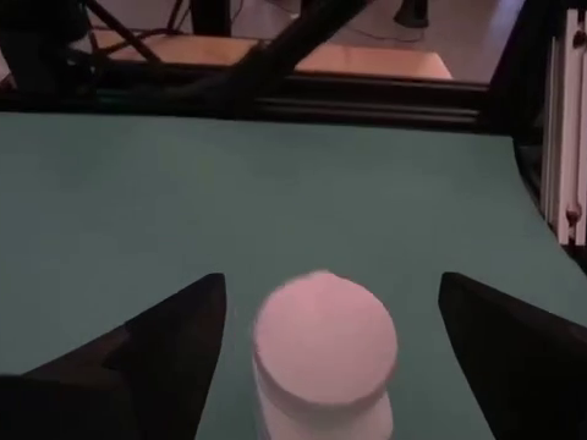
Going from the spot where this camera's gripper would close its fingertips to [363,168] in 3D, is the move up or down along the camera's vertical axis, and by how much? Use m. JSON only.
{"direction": "up", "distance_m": 0.058}

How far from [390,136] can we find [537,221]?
123 millimetres

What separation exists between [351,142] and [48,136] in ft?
0.732

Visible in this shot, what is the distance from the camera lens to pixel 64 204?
0.243 m

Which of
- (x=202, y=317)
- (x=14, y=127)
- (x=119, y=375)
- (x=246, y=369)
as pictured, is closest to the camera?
(x=119, y=375)

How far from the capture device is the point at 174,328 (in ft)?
0.243

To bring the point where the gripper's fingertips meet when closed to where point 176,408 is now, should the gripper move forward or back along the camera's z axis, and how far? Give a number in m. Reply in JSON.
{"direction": "back", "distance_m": 0.034}

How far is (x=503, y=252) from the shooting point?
24.0 cm

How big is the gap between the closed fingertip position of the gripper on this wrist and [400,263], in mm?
130

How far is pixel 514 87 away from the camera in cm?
29.4

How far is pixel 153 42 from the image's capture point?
0.413m

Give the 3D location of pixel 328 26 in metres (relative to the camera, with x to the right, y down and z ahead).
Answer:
(0.023, -0.130, 0.265)

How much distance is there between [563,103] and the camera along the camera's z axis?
0.841 feet

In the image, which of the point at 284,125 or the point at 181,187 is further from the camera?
the point at 284,125

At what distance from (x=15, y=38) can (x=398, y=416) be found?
1.110ft

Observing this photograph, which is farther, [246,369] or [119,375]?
[246,369]

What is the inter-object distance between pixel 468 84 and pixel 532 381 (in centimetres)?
33.3

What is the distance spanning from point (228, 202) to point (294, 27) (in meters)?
0.128

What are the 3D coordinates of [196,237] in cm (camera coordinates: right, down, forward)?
(-5.7, 1.0, 23.3)

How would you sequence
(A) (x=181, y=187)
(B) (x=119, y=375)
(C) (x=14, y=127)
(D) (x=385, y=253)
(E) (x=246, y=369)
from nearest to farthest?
(B) (x=119, y=375) < (E) (x=246, y=369) < (D) (x=385, y=253) < (A) (x=181, y=187) < (C) (x=14, y=127)

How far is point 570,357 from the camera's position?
0.061 m

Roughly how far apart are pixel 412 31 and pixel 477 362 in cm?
296.8

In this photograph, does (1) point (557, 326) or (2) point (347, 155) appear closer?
(1) point (557, 326)

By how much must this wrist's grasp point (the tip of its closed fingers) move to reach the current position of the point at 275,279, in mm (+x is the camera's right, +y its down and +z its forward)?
(-21, 12, 107)

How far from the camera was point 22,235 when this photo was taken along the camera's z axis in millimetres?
224

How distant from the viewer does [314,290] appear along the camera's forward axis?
0.109 meters

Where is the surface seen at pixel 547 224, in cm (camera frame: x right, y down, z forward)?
(16.9, 0.3, 26.0)
